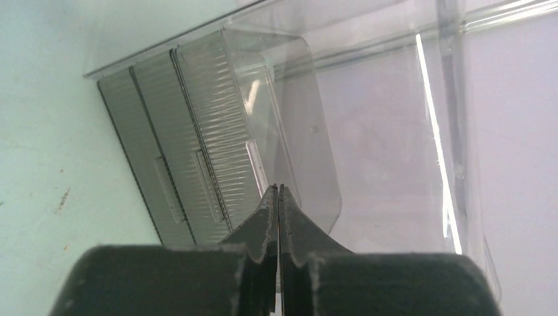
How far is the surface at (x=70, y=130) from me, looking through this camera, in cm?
Estimated at 25.2 cm.
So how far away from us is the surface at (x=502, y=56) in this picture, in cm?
That's 48.4 cm.
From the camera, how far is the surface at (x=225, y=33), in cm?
21.3 cm, roughly.
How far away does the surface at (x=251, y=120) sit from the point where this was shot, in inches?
Looks like 9.0 in.
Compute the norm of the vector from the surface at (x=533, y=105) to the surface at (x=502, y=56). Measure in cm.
I'd say 10.1 cm.
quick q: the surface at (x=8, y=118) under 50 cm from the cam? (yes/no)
Yes
